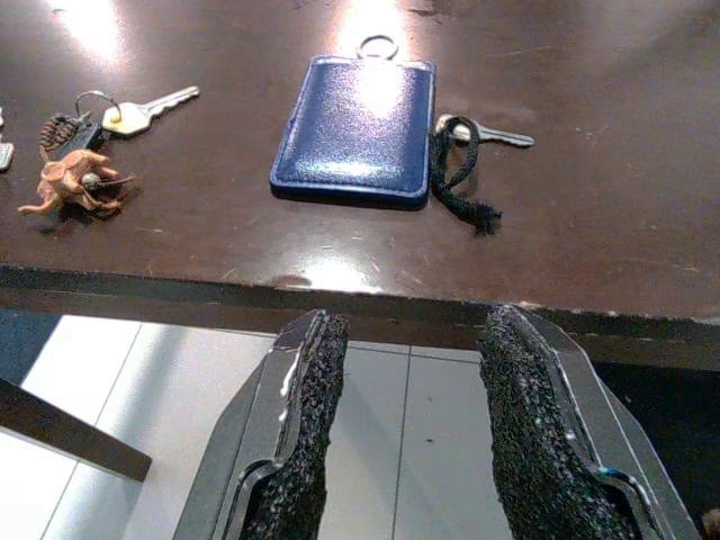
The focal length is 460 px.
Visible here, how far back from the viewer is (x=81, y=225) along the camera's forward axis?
19.3cm

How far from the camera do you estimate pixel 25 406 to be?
1.761 ft

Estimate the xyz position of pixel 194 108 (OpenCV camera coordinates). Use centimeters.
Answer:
(-9.3, -8.6, 24.0)

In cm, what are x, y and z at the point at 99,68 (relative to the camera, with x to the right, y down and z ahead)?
(-15.6, -11.7, 26.0)

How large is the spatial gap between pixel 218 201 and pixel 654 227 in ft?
0.62

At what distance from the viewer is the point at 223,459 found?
6.7cm

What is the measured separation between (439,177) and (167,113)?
0.15 metres

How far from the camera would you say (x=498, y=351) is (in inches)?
3.74

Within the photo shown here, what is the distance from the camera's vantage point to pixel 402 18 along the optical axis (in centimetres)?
29.4

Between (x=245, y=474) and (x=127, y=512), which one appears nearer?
(x=245, y=474)

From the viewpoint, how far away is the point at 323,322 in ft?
0.33

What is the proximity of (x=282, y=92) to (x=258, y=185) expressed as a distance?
70 mm

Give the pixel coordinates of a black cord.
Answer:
(474,140)

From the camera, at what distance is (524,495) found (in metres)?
0.08

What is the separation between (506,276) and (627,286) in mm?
47

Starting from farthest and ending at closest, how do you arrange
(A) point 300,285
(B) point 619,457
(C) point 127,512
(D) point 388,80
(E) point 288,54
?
(C) point 127,512 → (E) point 288,54 → (D) point 388,80 → (A) point 300,285 → (B) point 619,457

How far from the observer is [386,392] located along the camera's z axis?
0.87m

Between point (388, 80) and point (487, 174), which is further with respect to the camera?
point (388, 80)
